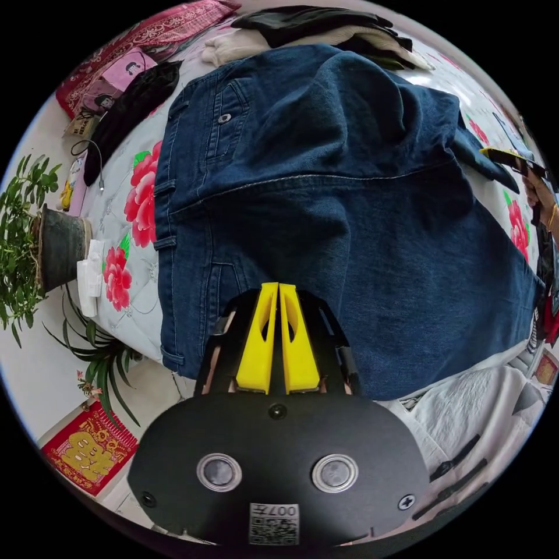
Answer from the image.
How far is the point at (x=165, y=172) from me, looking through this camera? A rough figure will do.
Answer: 0.18 m
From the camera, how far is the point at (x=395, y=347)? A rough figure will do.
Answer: 0.18 m
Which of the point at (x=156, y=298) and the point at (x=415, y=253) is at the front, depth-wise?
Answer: The point at (x=415, y=253)
